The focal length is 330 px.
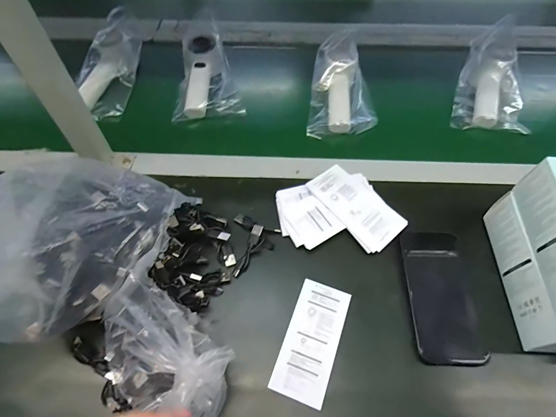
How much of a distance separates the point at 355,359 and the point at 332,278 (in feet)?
0.293

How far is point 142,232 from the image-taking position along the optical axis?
1.079 feet

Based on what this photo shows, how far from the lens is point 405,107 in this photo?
851 millimetres

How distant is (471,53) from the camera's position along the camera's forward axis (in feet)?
1.975

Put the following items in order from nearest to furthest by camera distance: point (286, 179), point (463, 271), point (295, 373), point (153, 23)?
1. point (295, 373)
2. point (463, 271)
3. point (286, 179)
4. point (153, 23)

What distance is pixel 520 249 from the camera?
36.2 cm

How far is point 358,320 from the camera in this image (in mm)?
364

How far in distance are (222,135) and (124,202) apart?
26.8 cm

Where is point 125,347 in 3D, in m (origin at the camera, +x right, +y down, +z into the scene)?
(-0.141, 0.129, 0.306)

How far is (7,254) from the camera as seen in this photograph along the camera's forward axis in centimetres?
29.3

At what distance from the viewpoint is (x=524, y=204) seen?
0.361m

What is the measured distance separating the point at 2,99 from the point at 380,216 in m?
0.882

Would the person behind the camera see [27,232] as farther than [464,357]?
No

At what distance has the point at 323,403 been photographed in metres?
0.321

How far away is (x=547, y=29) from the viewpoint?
0.755 metres

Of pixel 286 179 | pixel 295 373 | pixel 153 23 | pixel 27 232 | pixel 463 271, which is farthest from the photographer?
pixel 153 23

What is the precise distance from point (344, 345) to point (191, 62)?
498mm

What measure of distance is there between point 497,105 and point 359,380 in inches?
18.84

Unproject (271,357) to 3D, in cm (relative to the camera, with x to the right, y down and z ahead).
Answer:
(-0.6, 15.5, 34.3)

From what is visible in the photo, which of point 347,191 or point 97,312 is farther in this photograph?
point 347,191

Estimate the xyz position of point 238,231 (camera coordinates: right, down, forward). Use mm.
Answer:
(-49, 29, 410)

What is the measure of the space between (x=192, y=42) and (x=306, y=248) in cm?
42.1

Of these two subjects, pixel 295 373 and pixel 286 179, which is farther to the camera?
pixel 286 179
